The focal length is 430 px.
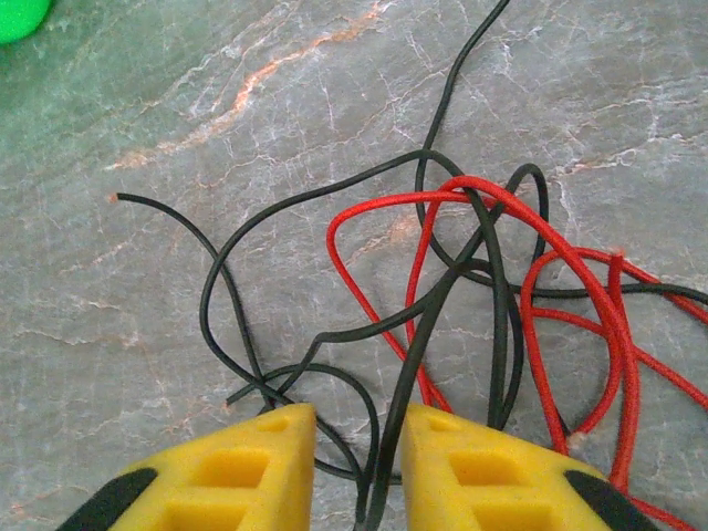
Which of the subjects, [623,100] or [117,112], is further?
[117,112]

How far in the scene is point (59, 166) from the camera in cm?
26.6

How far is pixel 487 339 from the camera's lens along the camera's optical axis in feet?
0.54

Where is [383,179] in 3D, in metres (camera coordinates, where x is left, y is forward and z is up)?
(-0.011, 0.188, 0.036)

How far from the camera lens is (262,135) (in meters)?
0.21

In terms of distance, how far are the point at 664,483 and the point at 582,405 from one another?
3.2 centimetres

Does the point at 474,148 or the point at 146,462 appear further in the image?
the point at 474,148

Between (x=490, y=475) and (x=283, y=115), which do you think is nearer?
(x=490, y=475)

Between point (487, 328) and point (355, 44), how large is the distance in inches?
5.56

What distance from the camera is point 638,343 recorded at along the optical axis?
14.7 cm

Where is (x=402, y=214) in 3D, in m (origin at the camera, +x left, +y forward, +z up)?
(-0.018, 0.183, 0.020)

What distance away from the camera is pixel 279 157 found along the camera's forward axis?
8.20 inches

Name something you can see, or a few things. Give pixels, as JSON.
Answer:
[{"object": "red wire", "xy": [628, 354]}]

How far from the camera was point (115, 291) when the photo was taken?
236 mm

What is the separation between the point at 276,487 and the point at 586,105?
168 millimetres

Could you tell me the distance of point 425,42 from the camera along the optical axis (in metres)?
0.19

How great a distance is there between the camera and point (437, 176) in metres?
0.18
